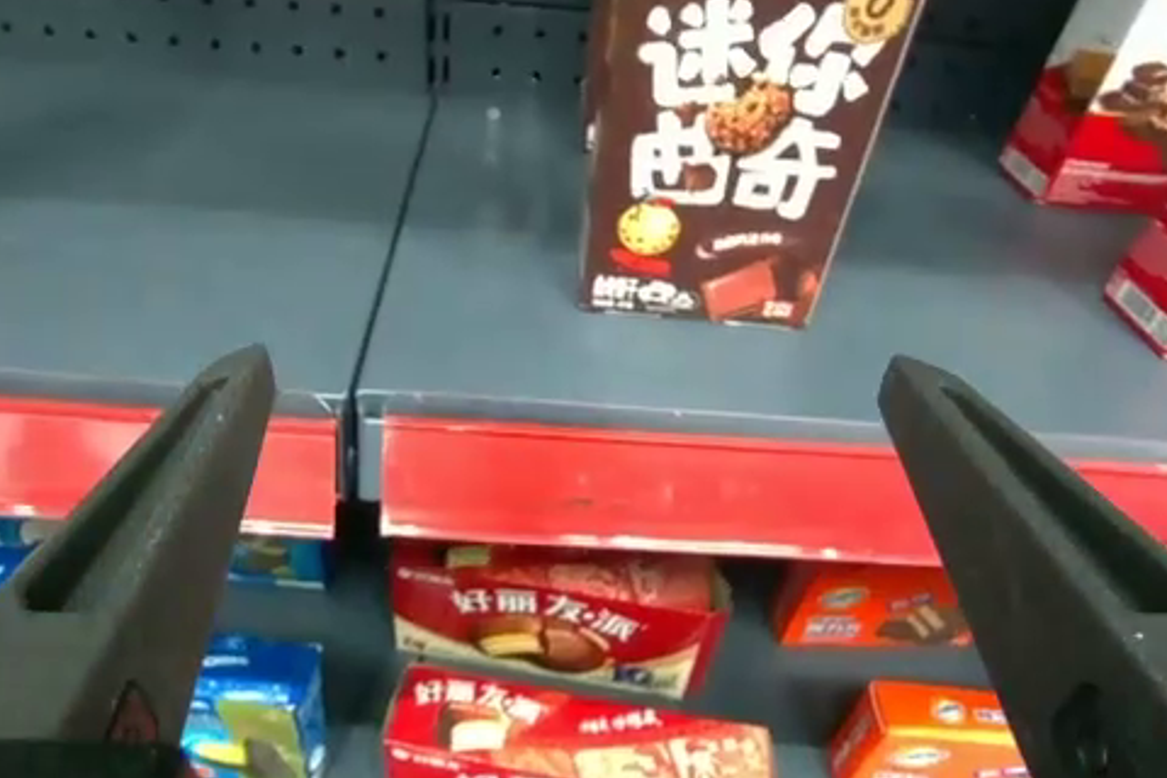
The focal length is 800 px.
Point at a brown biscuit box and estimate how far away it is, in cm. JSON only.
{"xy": [759, 44], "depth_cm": 25.0}
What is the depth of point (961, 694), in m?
0.556
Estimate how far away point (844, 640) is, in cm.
68.7
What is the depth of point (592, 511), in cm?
27.4
